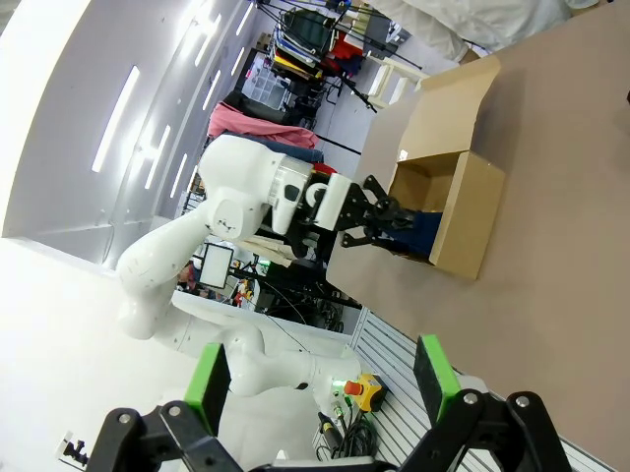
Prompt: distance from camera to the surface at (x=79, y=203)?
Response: I'd say 272 centimetres.

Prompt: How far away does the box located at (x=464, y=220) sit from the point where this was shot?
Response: The camera is 48 centimetres from the box located at (x=464, y=220).

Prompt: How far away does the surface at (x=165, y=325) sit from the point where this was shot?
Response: Looks like 82 centimetres.

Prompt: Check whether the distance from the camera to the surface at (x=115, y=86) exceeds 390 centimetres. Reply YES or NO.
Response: NO

